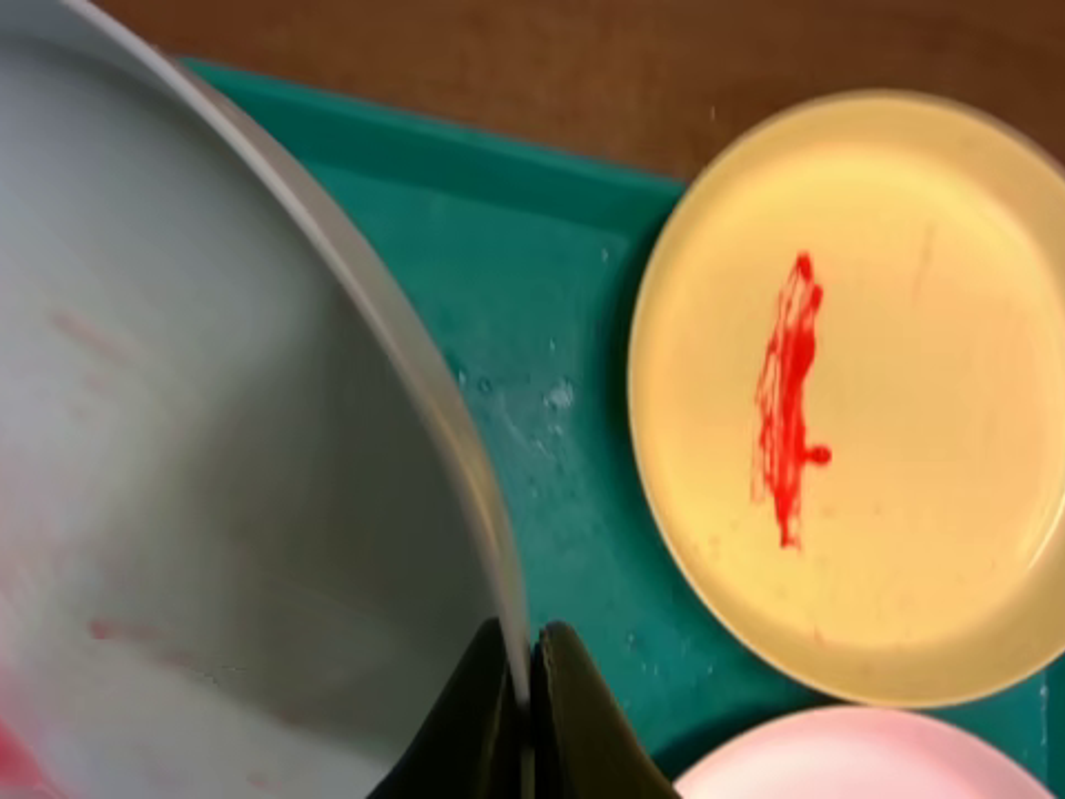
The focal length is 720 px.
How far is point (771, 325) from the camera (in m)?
0.236
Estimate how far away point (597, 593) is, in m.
0.217
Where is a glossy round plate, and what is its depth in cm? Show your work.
Pixel: (897, 367)
Opposite edges: (896, 94), (896, 704)
Apparent size = 704 − 94 = 610 px
True size ≈ 19.2 cm
Depth = focal length × true size / apparent size = 720 × 19.2 / 610 = 22.7 cm
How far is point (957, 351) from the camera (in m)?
0.254
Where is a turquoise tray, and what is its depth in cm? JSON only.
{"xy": [509, 225], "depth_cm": 23.7}
